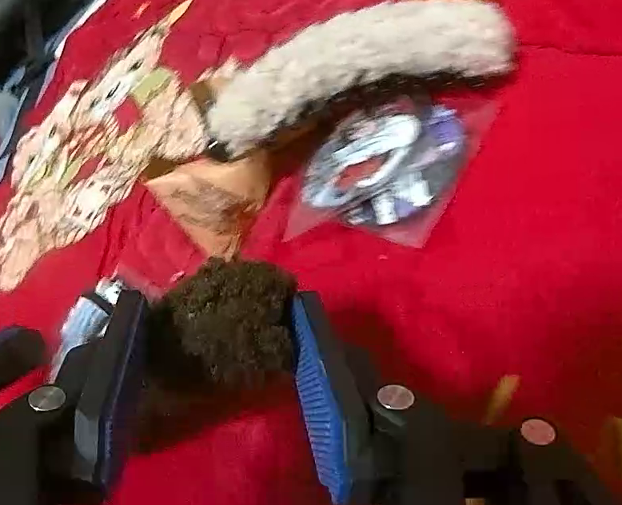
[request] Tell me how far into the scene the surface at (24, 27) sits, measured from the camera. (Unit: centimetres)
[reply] 73.4 centimetres
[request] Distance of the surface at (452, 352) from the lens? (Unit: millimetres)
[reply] 137 millimetres
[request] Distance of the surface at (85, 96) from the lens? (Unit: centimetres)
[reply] 46.0 centimetres
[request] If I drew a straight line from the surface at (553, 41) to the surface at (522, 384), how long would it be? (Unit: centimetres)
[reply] 12.1 centimetres
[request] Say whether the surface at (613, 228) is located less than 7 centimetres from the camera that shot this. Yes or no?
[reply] no
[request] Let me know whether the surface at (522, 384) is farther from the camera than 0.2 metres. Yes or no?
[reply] no
